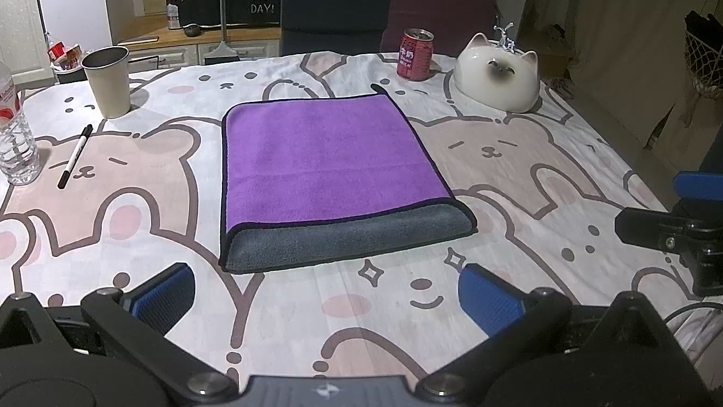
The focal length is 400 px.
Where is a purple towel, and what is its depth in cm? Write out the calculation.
Position in the image: (328, 158)
Edge pixels: (221, 192), (434, 162)
Size in pixels = sqrt((434 - 221)**2 + (192 - 162)**2) = 215 px
Physical size ~ 29.6 cm
Depth = focal length * physical size / size in pixels = 400 * 29.6 / 215 = 55.1 cm
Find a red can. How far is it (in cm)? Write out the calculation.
Position in the image: (415, 53)
Edge pixels: (398, 52), (431, 57)
Size in pixels = sqrt((431 - 398)**2 + (57 - 52)**2) = 33 px
Physical size ~ 6.4 cm
Depth = focal length * physical size / size in pixels = 400 * 6.4 / 33 = 77.6 cm
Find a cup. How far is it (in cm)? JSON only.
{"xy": [108, 80], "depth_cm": 55.1}
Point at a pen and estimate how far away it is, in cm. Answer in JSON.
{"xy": [76, 155], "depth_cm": 51.5}
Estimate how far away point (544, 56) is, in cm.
258.8
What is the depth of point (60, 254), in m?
0.386
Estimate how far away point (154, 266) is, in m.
0.395
